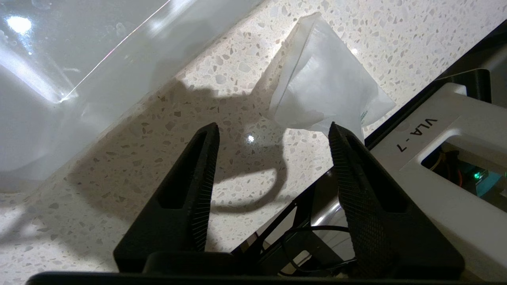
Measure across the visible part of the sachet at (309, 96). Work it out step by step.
True size ≈ 6.5 cm
Opposite edges: (277, 124), (356, 58)
Apparent size = √((356 - 277)² + (124 - 58)²) = 103 px
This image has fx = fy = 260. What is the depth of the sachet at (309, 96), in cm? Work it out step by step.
Distance from the camera = focal length · true size / apparent size = 260 · 6.5 / 103 = 16.4 cm
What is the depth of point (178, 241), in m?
0.071
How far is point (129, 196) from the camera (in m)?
0.149
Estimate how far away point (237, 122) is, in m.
0.155
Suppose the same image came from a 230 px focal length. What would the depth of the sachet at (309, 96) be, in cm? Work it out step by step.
Distance from the camera = focal length · true size / apparent size = 230 · 6.5 / 103 = 14.5 cm
